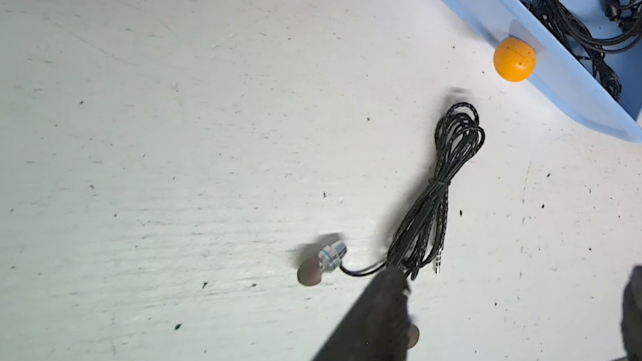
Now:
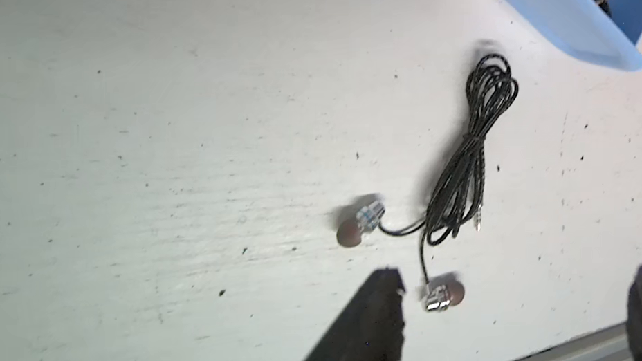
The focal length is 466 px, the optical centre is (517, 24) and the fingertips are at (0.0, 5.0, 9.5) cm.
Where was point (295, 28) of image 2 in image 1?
[276, 70]
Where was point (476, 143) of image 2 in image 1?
[441, 188]
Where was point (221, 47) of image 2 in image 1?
[203, 84]
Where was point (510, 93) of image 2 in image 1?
[477, 140]
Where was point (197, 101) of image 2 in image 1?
[174, 135]
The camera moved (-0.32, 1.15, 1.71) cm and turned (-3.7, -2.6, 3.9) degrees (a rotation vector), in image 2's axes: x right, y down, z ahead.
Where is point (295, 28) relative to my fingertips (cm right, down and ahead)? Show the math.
Same point in image 1: (276, 70)
Lens distortion: small, but non-square pixels can throw off triangulation
Depth by eye ≈ 21.1 cm
Right of the camera = (x - centre x) × depth / focal length = (295 - 517) × 21.1 / 466 = -10.1 cm
Down from the camera = (y - centre y) × depth / focal length = (28 - 24) × 21.1 / 466 = 0.2 cm
From the fingertips = (right, down, depth) - fingertips = (-10.1, 0.2, 21.1) - (0.0, 5.0, 9.5) = (-10.1, -4.8, 11.6) cm
Between the fingers? no
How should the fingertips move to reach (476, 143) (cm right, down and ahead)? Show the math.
Same point in image 1: (441, 188)
Lens distortion: small, but non-square pixels can throw off triangulation
Depth by eye ≈ 25.4 cm
Right of the camera ≈ -2.3 cm
Down from the camera ≈ 6.1 cm
From the fingertips = (right, down, depth) - fingertips = (-2.3, 6.1, 25.4) - (0.0, 5.0, 9.5) = (-2.3, 1.1, 15.9) cm
Between the fingers? no
